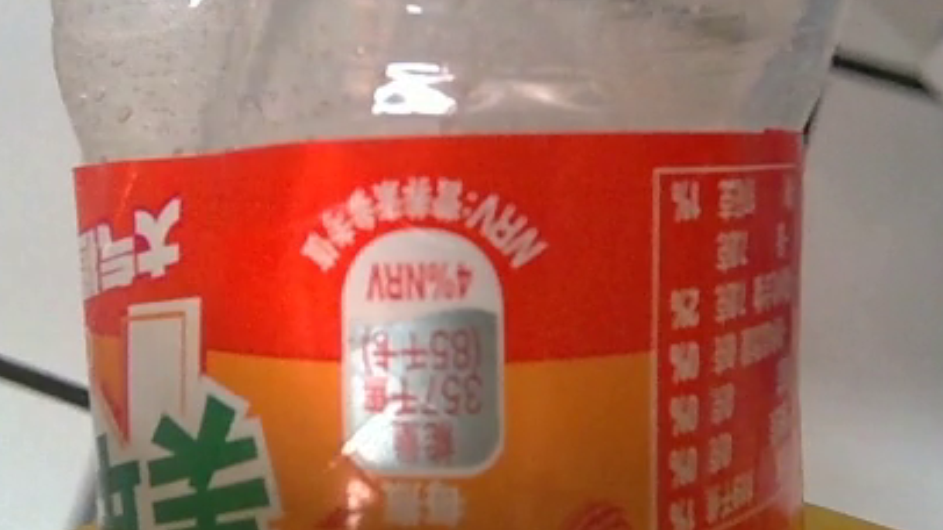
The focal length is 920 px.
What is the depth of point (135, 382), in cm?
6.2
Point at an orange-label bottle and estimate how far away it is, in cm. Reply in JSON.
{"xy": [444, 396], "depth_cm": 5.6}
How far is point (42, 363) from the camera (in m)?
0.169
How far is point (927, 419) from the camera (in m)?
0.155
